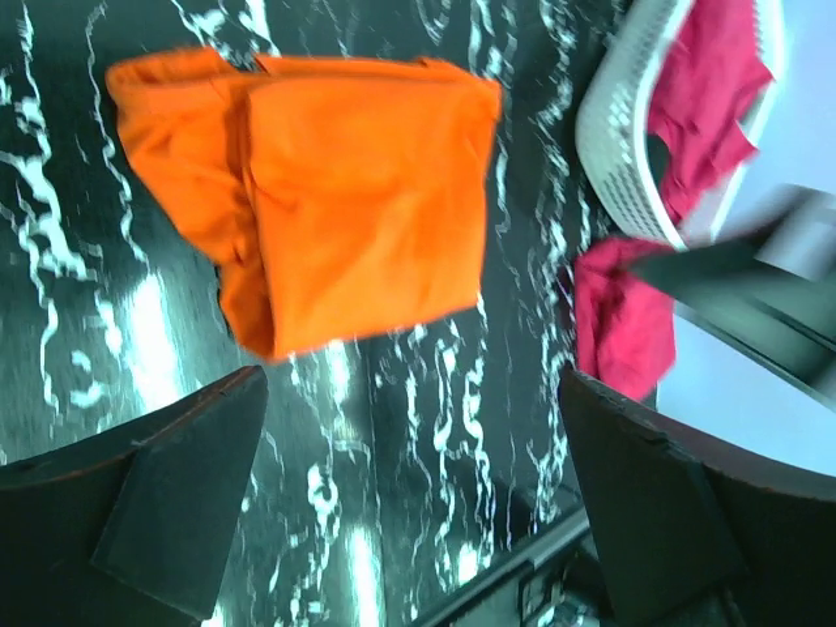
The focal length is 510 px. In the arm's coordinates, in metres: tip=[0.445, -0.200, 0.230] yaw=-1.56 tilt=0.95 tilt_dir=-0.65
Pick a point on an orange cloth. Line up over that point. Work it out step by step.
Orange cloth: at (323, 176)
Spot straight below the gripper: (184, 300)
Offset right in the image: about 0.075 m
Offset up in the image: about 0.076 m
Image right, in the arm's axes = (cos(yaw), sin(yaw)) = (cos(-1.56), sin(-1.56)) = (0.011, -1.000)
Image up, in the arm's axes = (-sin(yaw), cos(yaw)) = (1.000, 0.011)
Move = offset right * image right + offset up * image up = 0.075 * (0.011, -1.000) + 0.076 * (1.000, 0.011) = (0.077, -0.074) m
New position = tip + move = (0.445, -0.200) + (0.077, -0.074) = (0.522, -0.274) m
Distance to move = sqrt(0.077^2 + (-0.074)^2) = 0.107 m
Lined up before the move (within 0.02 m)? 0.107 >= 0.02, so no
